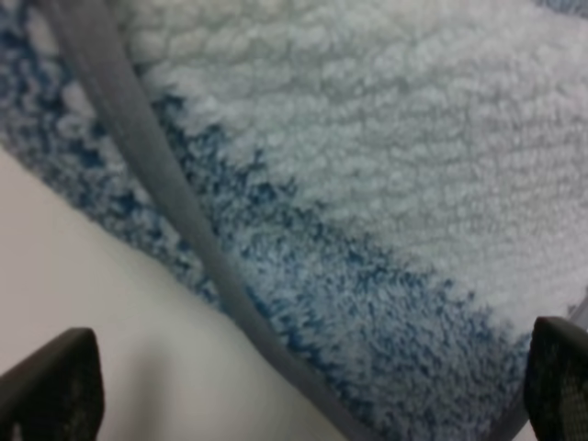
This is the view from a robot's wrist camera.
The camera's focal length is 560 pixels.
Q: How far away from the viewer does point column 55, row 310 sit? Give it in cm.
A: 14.0 centimetres
Q: Judging from the image, how far is point column 41, row 316 from point column 250, row 365? Give it in cm.
A: 5.4 centimetres
Q: Kindly provide the distance between point column 55, row 310 and point column 152, row 303. Give it in cm.
A: 2.3 centimetres
Q: From where this photo was taken, how far away is point column 101, row 330? Give it in cm.
A: 14.2 centimetres
